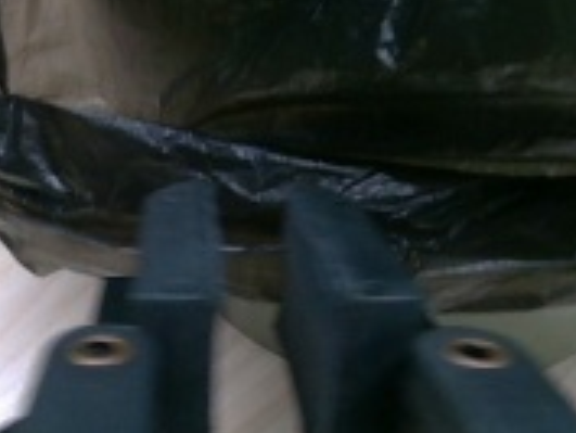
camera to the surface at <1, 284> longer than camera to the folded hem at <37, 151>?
Yep.

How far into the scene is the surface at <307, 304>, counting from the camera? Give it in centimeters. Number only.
8.8

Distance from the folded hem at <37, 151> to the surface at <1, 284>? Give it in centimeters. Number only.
14.5

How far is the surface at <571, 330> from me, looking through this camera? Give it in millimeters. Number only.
213

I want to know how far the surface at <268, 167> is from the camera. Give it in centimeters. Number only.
10.8

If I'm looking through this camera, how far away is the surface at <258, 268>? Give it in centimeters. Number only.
11.7

